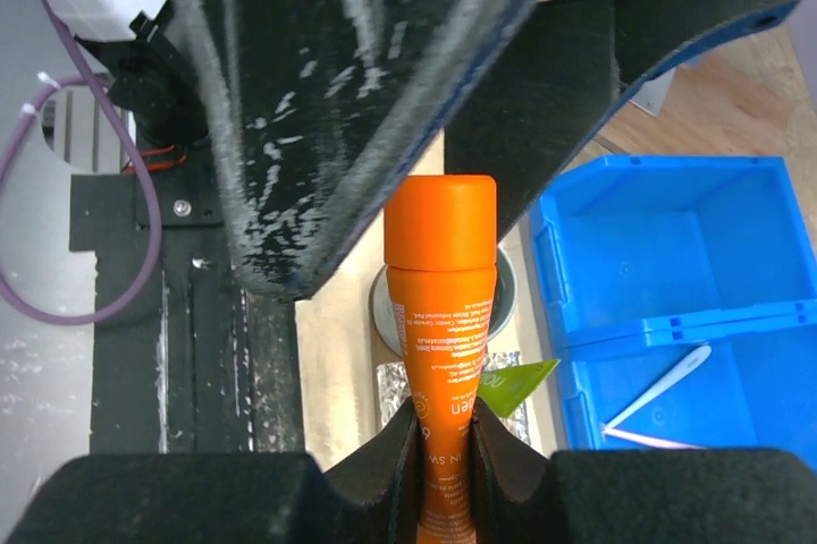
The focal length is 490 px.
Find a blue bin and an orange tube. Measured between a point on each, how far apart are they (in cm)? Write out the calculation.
Blue bin: pixel (670, 237), depth: about 54.8 cm
Orange tube: pixel (439, 210), depth: about 11.3 cm
Gap across the image: about 24.7 cm
Depth gap = 54.8 - 11.3 = 43.5 cm
Distance = sqrt(gap across the image^2 + depth gap^2) = sqrt(24.7^2 + 43.5^2) = 50.0 cm
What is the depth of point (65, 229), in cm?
38.7
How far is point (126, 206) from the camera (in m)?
0.40
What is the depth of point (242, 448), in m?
0.39
